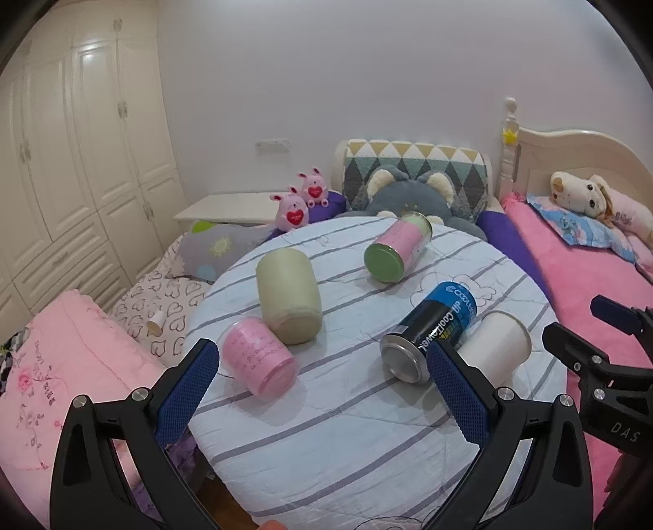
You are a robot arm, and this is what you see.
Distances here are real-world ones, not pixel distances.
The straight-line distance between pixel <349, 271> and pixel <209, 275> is 89.2 centimetres.
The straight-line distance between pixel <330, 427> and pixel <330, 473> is 4.7 centimetres.
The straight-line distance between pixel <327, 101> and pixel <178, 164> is 127.8 centimetres.
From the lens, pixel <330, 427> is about 19.7 centimetres away.
